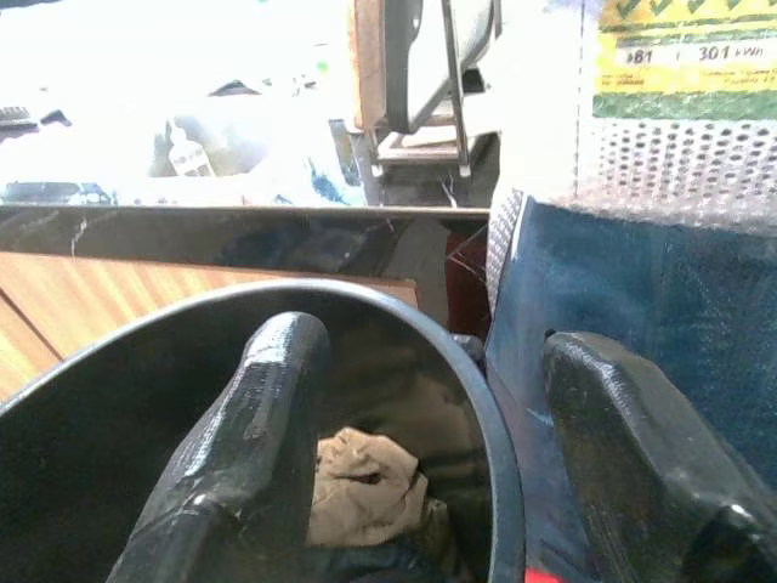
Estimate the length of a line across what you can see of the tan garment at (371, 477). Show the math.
True span: about 7.0 cm
Endpoints: (363, 545), (376, 436)
Span in the image = sqrt((376 - 363)^2 + (545 - 436)^2) = 110 px
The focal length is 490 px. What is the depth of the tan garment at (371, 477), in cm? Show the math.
Depth = focal length * true span / span in the image = 490 * 7.0 / 110 = 31.2 cm
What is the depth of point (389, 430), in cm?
35.0
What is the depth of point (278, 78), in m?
0.968
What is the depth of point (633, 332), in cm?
34.7
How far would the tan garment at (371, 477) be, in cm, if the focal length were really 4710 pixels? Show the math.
Depth = focal length * true span / span in the image = 4710 * 7.0 / 110 = 299.7 cm
